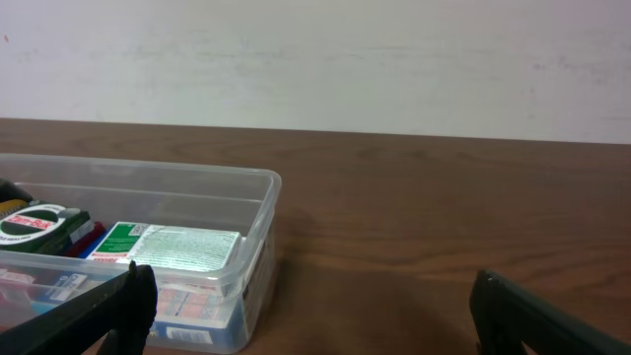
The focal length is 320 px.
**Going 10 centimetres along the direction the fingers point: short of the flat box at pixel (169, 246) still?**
yes

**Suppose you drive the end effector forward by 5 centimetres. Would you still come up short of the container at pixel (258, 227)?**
yes

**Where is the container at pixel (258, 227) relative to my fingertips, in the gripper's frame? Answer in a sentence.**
Move 3.8 centimetres left, 5.5 centimetres down and 11.7 centimetres forward.

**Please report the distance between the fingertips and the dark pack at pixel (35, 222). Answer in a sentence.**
The gap is 30.8 centimetres.

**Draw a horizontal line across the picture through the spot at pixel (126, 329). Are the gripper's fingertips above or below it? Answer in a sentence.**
In the picture, the gripper's fingertips are above the spot at pixel (126, 329).

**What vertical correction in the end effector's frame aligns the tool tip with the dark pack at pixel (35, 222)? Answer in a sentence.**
You'd move 8.3 centimetres down.

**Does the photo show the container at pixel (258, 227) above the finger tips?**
Yes.

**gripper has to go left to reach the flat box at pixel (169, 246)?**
yes

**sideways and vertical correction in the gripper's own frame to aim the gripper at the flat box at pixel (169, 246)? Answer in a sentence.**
The in-plane displacement from the gripper axis to the flat box at pixel (169, 246) amounts to 12.0 centimetres left and 9.2 centimetres down.

